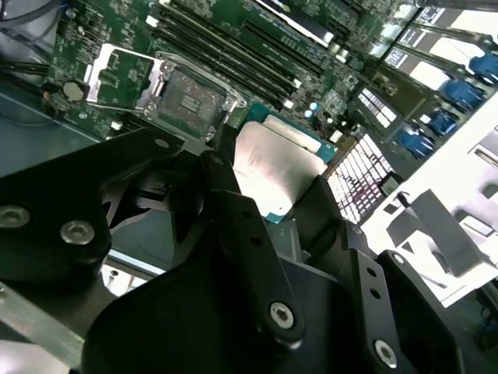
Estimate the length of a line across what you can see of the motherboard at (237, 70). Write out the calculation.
Real size ≈ 32.0 cm
Edges: (50, 70), (361, 70)
Size in the image = 361 − 50 = 311 px
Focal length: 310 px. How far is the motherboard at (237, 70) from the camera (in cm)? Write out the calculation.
Depth = focal length × real size / size in the image = 310 × 32.0 / 311 = 31.9 cm
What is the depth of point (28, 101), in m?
0.337
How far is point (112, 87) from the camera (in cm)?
32.5
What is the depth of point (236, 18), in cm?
28.6
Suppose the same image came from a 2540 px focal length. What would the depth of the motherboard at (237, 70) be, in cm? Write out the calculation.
Depth = focal length × real size / size in the image = 2540 × 32.0 / 311 = 261.4 cm
